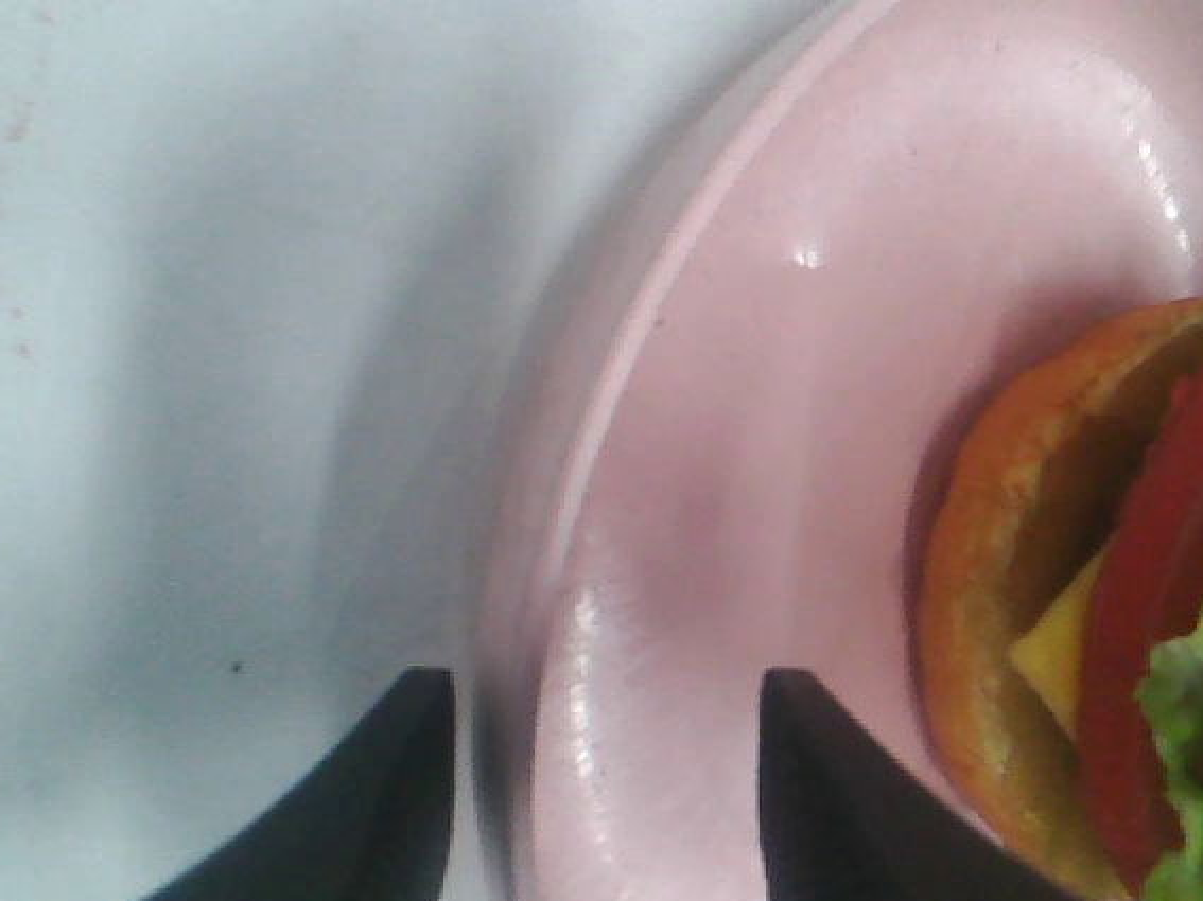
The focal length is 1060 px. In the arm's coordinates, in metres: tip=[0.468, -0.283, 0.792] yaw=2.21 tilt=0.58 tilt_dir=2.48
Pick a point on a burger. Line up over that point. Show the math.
Burger: at (1121, 658)
Where the gripper would land: (511, 671)
Gap right in the image ≈ 0.071 m
Gap up in the image ≈ 0.001 m
Image right, in the arm's axes = (cos(yaw), sin(yaw)) = (cos(2.21), sin(2.21)) = (-0.597, 0.803)
Image up, in the arm's axes = (-sin(yaw), cos(yaw)) = (-0.803, -0.597)
Move = gap right · image right + gap up · image up = 0.071 · (-0.597, 0.803) + 0.001 · (-0.803, -0.597) = (-0.043, 0.056) m
Goal = tip + move = (0.468, -0.283) + (-0.043, 0.056) = (0.425, -0.227) m
Distance to move = √((-0.043)² + 0.056²) = 0.071 m
Already lined up (within 0.02 m)? 0.071 ≥ 0.02, so no
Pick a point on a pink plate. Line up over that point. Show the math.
Pink plate: at (824, 319)
Where the gripper would land: (511, 671)
Gap right in the image ≈ 0.056 m
Gap up in the image ≈ 0.044 m
Image right, in the arm's axes = (cos(yaw), sin(yaw)) = (cos(2.21), sin(2.21)) = (-0.597, 0.803)
Image up, in the arm's axes = (-sin(yaw), cos(yaw)) = (-0.803, -0.597)
Move = gap right · image right + gap up · image up = 0.056 · (-0.597, 0.803) + 0.044 · (-0.803, -0.597) = (-0.069, 0.019) m
Goal = tip + move = (0.468, -0.283) + (-0.069, 0.019) = (0.399, -0.264) m
Distance to move = √((-0.069)² + 0.019²) = 0.072 m
Already lined up (within 0.02 m)? 0.072 ≥ 0.02, so no
